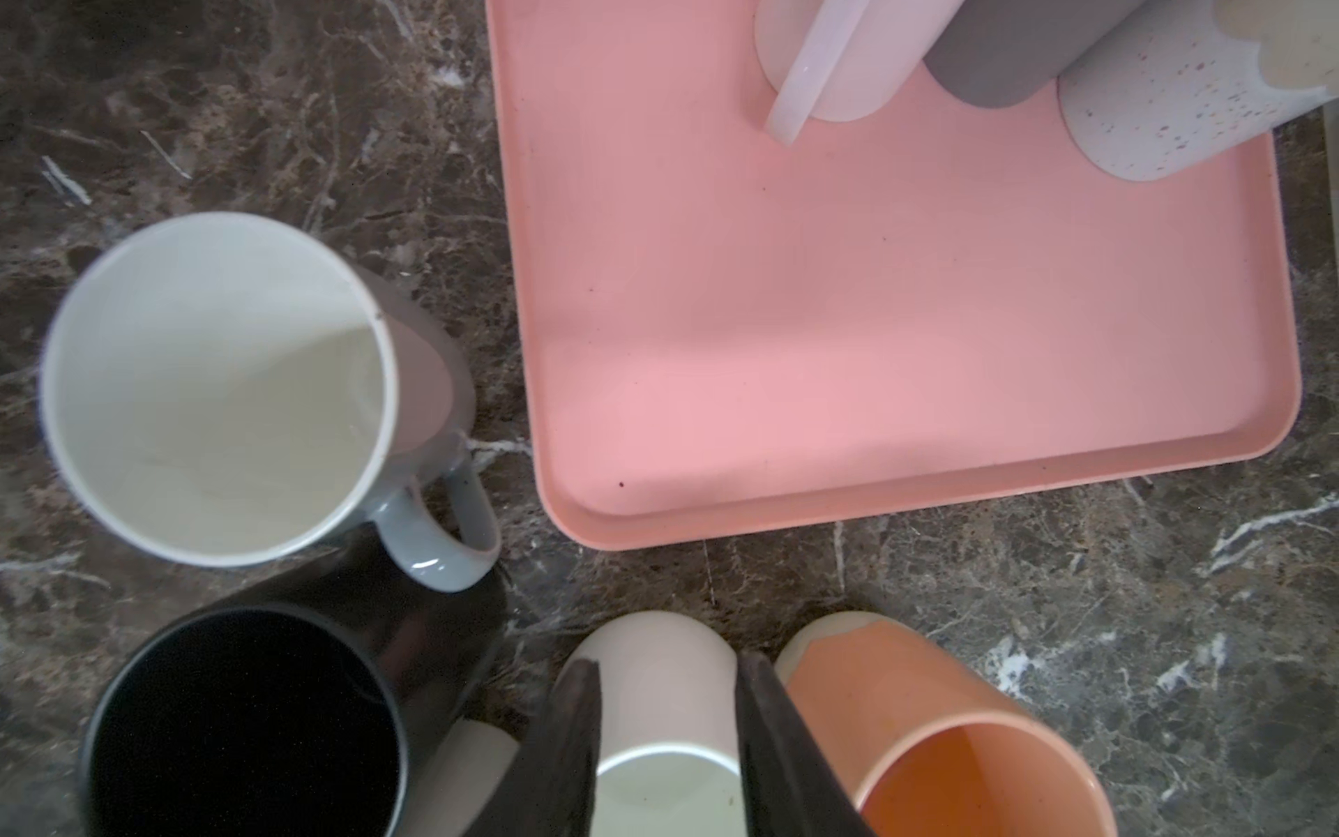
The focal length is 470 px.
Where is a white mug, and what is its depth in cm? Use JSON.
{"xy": [258, 396], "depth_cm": 15.7}
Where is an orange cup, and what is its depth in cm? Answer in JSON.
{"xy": [946, 762], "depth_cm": 20.3}
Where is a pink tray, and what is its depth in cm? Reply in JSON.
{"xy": [899, 315], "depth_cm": 23.1}
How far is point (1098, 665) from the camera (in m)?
0.239
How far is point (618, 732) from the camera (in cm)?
14.1
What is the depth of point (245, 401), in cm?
15.1
